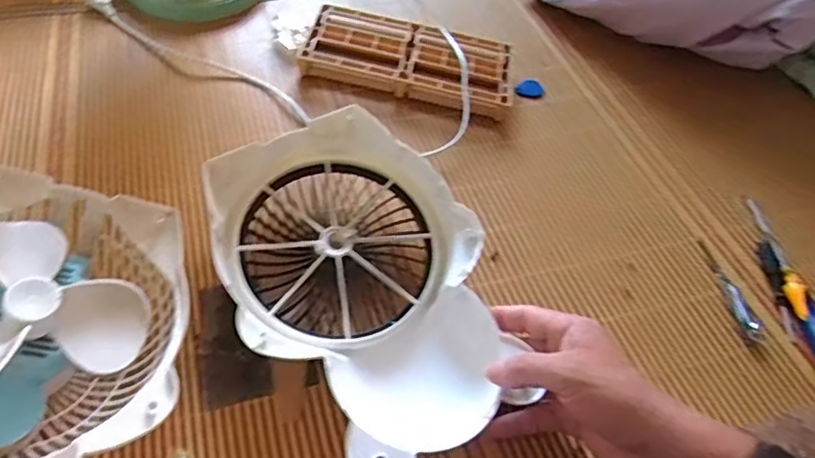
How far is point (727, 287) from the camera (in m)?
0.568
